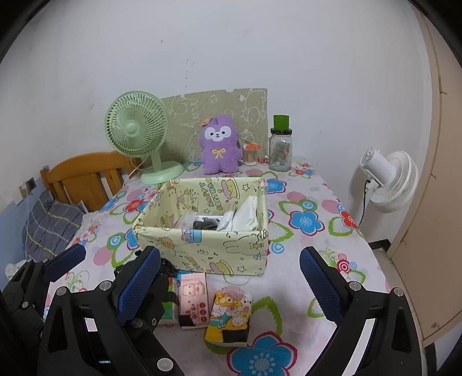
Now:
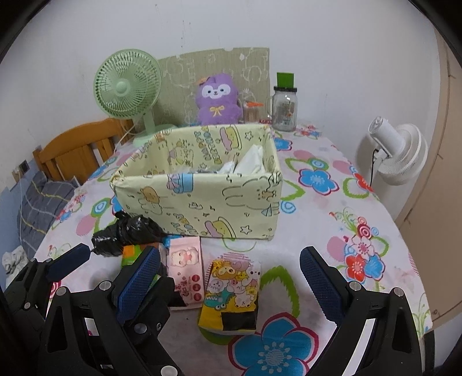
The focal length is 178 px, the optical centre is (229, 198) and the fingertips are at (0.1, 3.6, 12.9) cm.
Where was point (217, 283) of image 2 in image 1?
[219, 309]
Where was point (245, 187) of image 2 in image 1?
[240, 241]
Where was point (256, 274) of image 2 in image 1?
[248, 303]
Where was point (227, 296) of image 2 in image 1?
[226, 318]
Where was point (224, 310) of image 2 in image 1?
[224, 328]
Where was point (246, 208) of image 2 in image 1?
[241, 254]
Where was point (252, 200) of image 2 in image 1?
[245, 249]
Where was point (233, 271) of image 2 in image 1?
[231, 300]
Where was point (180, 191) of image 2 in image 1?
[191, 241]
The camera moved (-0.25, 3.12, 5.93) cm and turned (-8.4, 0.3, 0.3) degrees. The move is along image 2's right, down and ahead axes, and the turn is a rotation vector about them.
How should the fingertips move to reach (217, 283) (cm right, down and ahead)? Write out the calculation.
Match in image 1: (219, 309)
Lens distortion: too large to triangulate
Estimated depth ≈ 15.8 cm
Right of the camera ≈ -1.2 cm
Down from the camera ≈ 8.2 cm
From the fingertips = (right, down, depth) − fingertips = (-1.2, 8.2, 15.8) − (0.1, 3.6, 12.9) = (-1.3, 4.6, 2.9) cm
Between the fingers? no
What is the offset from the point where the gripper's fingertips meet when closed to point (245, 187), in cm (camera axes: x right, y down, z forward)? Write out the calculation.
Match in image 1: (240, 241)
Lens distortion: small
With the camera's turn undone = (240, 241) rotated by (8.4, -0.3, -0.3) degrees = (239, 214)
Parallax in y = 214 − 187 = 27 px
Pixels from centre = 214 − 198 = 16 px
Depth = (focal length × move down − pixels from centre × move ahead) / parallax = (178 × 3.12 − 16 × 5.93) / 27 = (555.36 − 94.88) / 27 = 460.48 / 27 = 17.1 cm
Right of the camera = (x − centre x) × depth / focal length = (245 − 229) × 17.1 / 178 = 1.5 cm
Down from the camera = (y − centre y) × depth / focal length = (187 − 198) × 17.1 / 178 = -1.1 cm
From the fingertips = (right, down, depth) − fingertips = (1.5, -1.1, 17.1) − (0.1, 3.6, 12.9) = (1.4, -4.7, 4.2) cm
Between the fingers? no
